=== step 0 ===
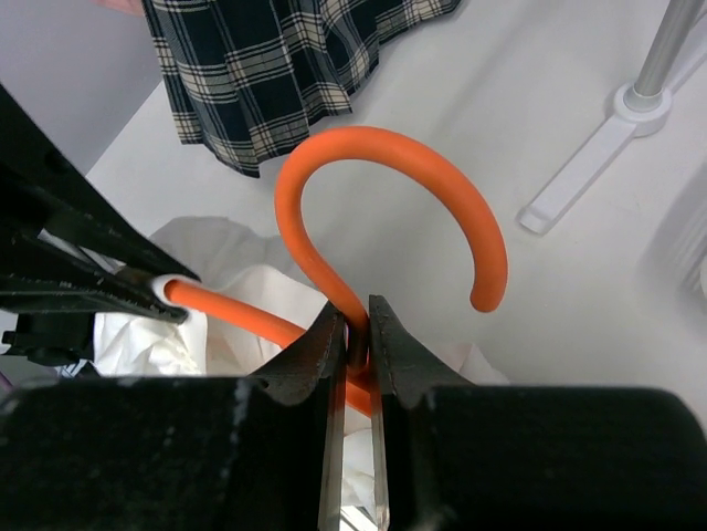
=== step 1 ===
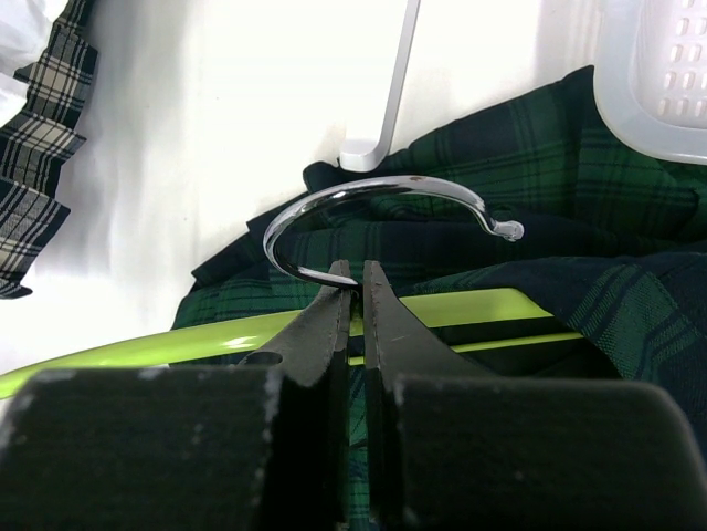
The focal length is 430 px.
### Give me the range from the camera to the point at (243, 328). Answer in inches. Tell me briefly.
Approximately 6.2 inches.

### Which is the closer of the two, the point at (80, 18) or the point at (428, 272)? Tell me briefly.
The point at (428, 272), by the look of it.

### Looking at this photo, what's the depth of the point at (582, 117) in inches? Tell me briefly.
Its depth is about 10.6 inches.

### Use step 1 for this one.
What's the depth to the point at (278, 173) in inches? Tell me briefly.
Maybe 14.3 inches.

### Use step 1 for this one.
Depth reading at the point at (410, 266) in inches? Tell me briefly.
Somewhere near 11.2 inches.

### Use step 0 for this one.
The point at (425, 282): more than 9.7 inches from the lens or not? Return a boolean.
true

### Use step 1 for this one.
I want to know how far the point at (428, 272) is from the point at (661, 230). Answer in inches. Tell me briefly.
5.3 inches or so.

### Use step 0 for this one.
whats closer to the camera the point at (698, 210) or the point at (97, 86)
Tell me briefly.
The point at (698, 210) is closer.

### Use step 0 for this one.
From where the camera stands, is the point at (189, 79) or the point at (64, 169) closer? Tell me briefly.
The point at (64, 169) is nearer the lens.

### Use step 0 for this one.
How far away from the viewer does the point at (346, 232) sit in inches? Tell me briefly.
Around 21.1 inches.

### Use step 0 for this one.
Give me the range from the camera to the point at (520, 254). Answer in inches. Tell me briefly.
About 18.4 inches from the camera.

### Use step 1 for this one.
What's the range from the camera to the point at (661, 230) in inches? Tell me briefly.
Looks like 9.8 inches.

